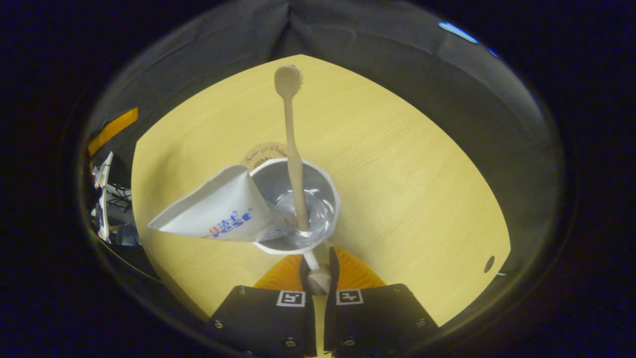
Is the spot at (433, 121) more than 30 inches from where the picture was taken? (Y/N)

N

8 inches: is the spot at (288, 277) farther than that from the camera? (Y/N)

N

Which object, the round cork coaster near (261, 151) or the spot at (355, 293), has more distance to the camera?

The round cork coaster near (261, 151) is more distant.

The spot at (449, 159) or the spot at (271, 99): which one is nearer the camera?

That's the spot at (449, 159).

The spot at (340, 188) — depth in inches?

It's roughly 9.5 inches from the lens.

